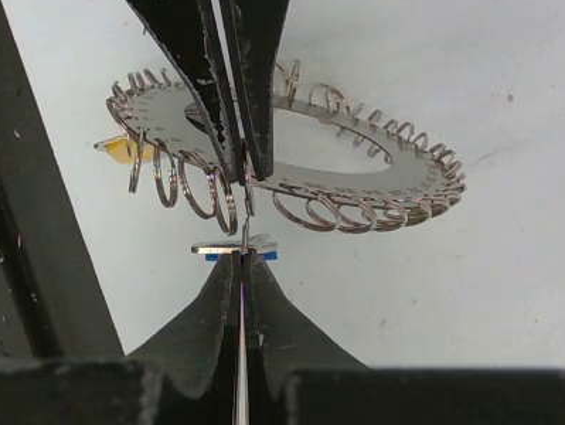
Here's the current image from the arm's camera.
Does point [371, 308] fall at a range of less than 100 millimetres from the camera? No.
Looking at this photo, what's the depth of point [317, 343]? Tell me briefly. It's 88 millimetres away.
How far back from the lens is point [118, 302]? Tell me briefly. I'd estimate 288 millimetres.
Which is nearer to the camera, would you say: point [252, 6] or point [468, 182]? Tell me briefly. That would be point [252, 6].
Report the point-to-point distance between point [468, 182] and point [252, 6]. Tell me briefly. That's roughly 232 millimetres.
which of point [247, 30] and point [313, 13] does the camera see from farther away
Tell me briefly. Point [313, 13] sits farther back.
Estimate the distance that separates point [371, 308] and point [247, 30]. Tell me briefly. My estimate is 217 millimetres.
